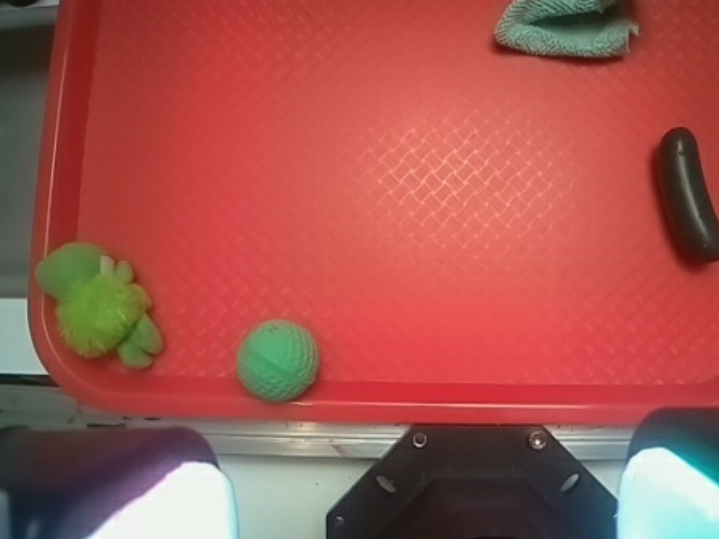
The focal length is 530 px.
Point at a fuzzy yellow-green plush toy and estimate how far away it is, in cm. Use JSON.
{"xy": [97, 303], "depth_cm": 28.2}
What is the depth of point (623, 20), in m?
0.31
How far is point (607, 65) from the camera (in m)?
0.32
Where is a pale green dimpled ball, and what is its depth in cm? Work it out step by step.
Position in the image: (277, 361)
Opposite edges: (237, 361), (319, 361)
Size in the image = 319 - 237 = 82 px
Actual size: about 4.3 cm
Depth = focal length * actual size / size in the image = 530 * 4.3 / 82 = 27.8 cm
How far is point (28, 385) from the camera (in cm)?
32.1
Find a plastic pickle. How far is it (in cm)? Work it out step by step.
Position in the image: (689, 193)
Opposite edges: (661, 204), (707, 191)
Size in the image = sqrt((707 - 661)^2 + (204 - 191)^2) = 48 px
Actual size: about 2.5 cm
Depth = focal length * actual size / size in the image = 530 * 2.5 / 48 = 27.6 cm
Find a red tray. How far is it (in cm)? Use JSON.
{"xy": [406, 61], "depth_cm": 31.6}
